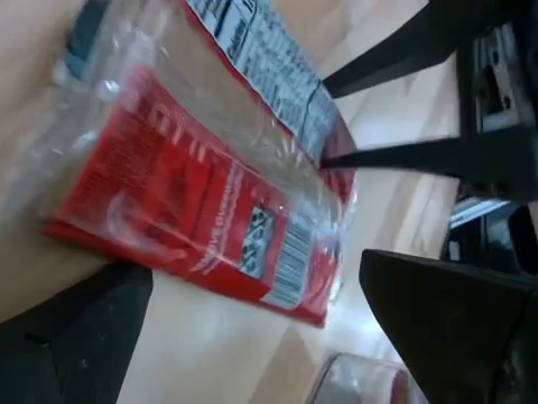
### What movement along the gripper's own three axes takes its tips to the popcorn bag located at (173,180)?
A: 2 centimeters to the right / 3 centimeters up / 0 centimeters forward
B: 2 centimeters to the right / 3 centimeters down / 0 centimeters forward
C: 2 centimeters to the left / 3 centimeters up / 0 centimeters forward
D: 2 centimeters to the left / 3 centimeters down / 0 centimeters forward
C

